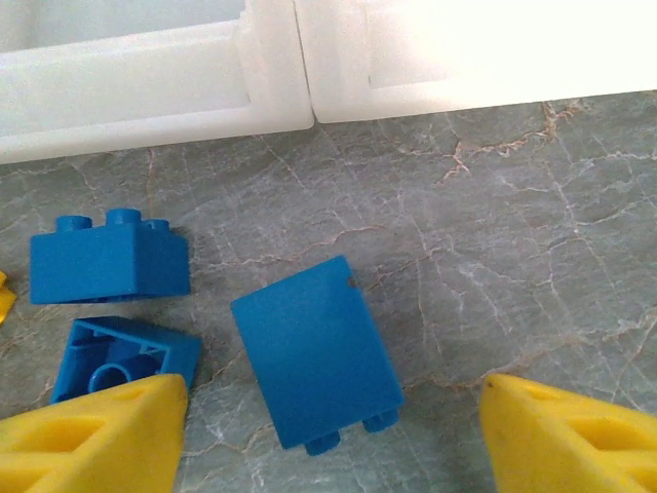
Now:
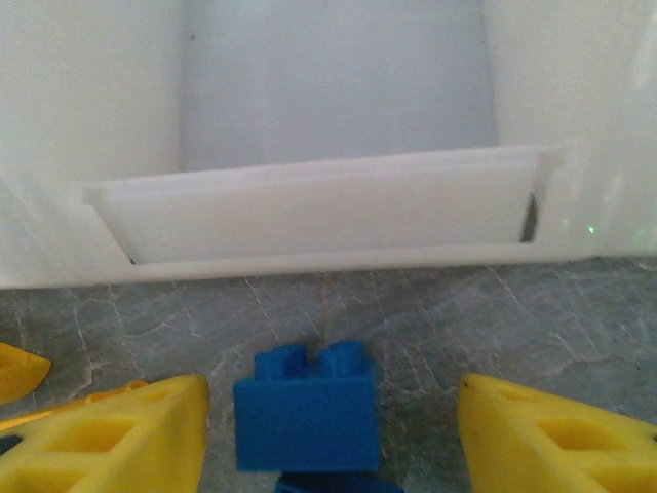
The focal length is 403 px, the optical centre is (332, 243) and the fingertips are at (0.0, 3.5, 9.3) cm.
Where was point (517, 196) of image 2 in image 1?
[228, 64]
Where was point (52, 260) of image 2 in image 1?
out of view
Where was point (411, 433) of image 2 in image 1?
[214, 299]
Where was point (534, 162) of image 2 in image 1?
[231, 34]
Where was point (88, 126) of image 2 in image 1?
out of view
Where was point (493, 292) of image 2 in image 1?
[283, 179]
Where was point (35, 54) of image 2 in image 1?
out of view
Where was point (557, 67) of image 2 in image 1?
out of view
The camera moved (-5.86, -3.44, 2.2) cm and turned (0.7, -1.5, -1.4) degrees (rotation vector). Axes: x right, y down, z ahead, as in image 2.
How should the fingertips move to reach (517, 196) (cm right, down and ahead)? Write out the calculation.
In image 1: (228, 64)
Lens distortion: small
Without the rotation = (228, 64) rotated by (-0.7, 1.5, 1.4) degrees = (244, 69)
Shift in x = 244 − 517 = -273 px
Pixels from centre = 244 − 332 = -88 px
Depth = (focal length × move right − pixels from centre × move ahead) / shift = (403 × (-5.86) − (-88) × 2.2) / (-273) = (-2361.58 − (-193.6)) / (-273) = -2167.98 / (-273) = 7.9 cm
Right of the camera = (x − centre x) × depth / focal length = (517 − 332) × 7.9 / 403 = 3.6 cm
Down from the camera = (y − centre y) × depth / focal length = (196 − 243) × 7.9 / 403 = -0.9 cm
From the fingertips = (right, down, depth) − fingertips = (3.6, -0.9, 7.9) − (0.0, 3.5, 9.3) = (3.6, -4.4, -1.4) cm
If I closed now, would that point be between the fingertips? no
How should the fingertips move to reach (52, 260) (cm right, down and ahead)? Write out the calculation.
In image 1: out of view, so can't triangulate
Depth ≈ 9.4 cm
Right of the camera = (x − centre x) × depth / focal length = (52 − 332) × 9.4 / 403 = -6.5 cm
Down from the camera = (y − centre y) × depth / focal length = (260 − 243) × 9.4 / 403 = 0.4 cm
From the fingertips = (right, down, depth) − fingertips = (-6.5, 0.4, 9.4) − (0.0, 3.5, 9.3) = (-6.5, -3.1, 0.1) cm
If I closed now, would that point be between the fingertips? no
